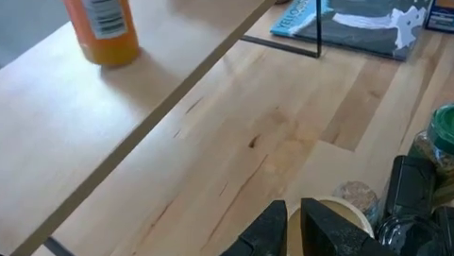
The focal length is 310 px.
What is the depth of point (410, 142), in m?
0.35
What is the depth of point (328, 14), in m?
0.50
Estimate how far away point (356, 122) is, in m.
0.38
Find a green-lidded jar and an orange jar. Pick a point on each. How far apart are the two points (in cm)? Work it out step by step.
Green-lidded jar: pixel (453, 149), depth ~ 22.6 cm
Orange jar: pixel (100, 22), depth ~ 24.1 cm
Difference in the image plane ~ 29.0 cm
Depth difference = 24.1 - 22.6 = 1.5 cm
Distance = sqrt(difference in the image plane**2 + depth difference**2) = sqrt(29.0**2 + 1.5**2) = 29.0 cm
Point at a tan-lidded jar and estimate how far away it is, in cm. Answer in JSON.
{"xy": [294, 244], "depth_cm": 19.1}
